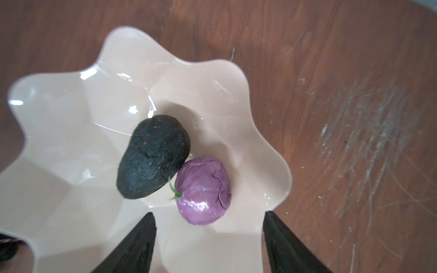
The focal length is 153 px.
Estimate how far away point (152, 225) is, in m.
0.089
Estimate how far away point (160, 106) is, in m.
0.168
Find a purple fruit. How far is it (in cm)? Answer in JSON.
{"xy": [203, 190], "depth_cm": 13.1}
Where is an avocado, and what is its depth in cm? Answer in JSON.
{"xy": [152, 157], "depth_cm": 13.4}
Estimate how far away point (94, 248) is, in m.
0.163
